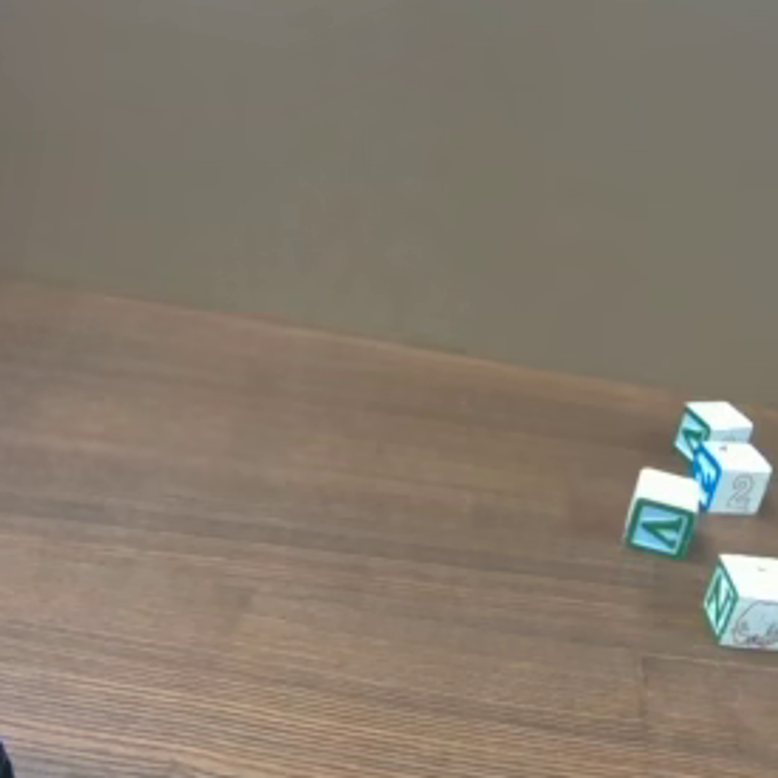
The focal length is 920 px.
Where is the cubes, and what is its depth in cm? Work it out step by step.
Pixel: (751, 601)
Opposite edges: (753, 558), (753, 649)
Span in pixels = 649 - 558 = 91 px
Physical span: about 3.9 cm
Distance = focal length * physical span / span in pixels = 920 * 3.9 / 91 = 39.4 cm
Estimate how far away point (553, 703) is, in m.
0.348
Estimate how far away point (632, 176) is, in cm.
56.1
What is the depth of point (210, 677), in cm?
33.0
